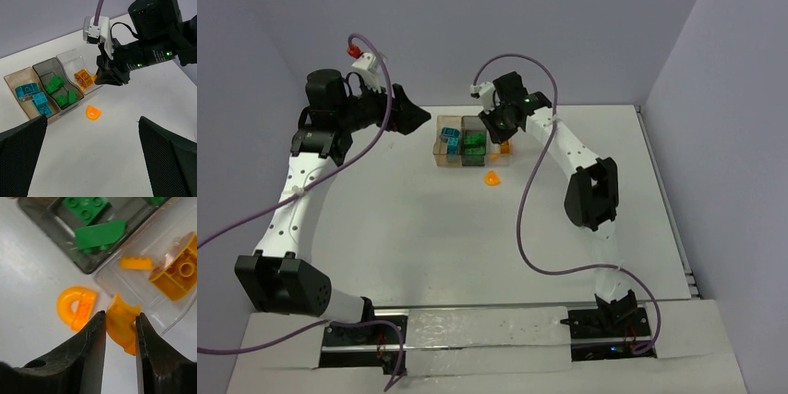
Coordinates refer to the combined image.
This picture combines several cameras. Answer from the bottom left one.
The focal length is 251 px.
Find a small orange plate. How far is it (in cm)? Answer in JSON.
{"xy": [136, 263], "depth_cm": 25.3}
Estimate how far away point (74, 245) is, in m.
0.227
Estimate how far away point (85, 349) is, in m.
0.090
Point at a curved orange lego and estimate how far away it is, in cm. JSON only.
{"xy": [124, 326], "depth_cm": 11.6}
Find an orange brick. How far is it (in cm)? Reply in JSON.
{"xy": [185, 265], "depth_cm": 23.2}
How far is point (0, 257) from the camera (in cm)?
26.1
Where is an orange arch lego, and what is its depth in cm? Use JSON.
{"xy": [77, 306], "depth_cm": 27.3}
